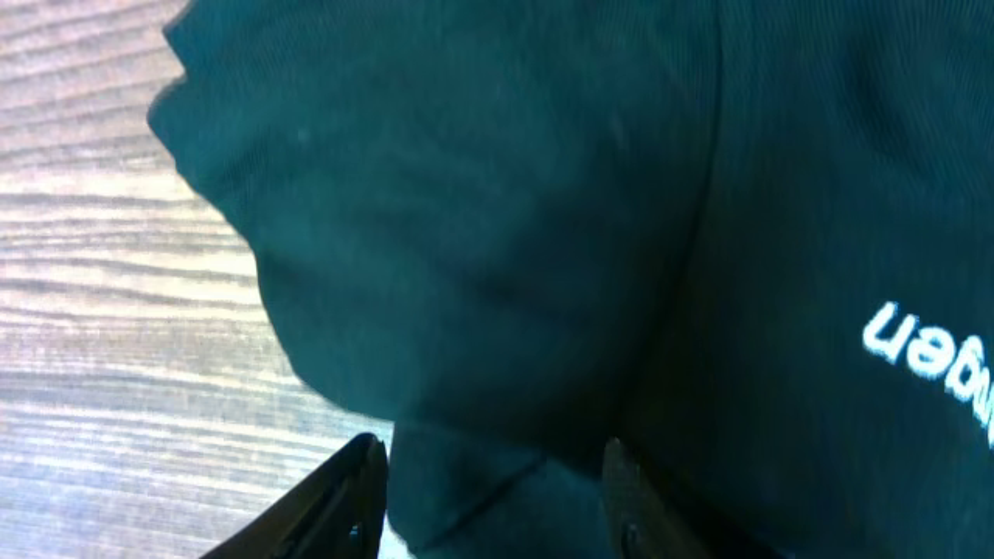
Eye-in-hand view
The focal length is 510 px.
Going to the white logo at (x=937, y=359) and then back again, does the gripper move rightward first, in the camera's view?
a. yes
b. no
Answer: a. yes
If this photo were rotated 180 degrees, would the white logo at (x=937, y=359) end up left of centre?
a. no
b. yes
Answer: b. yes
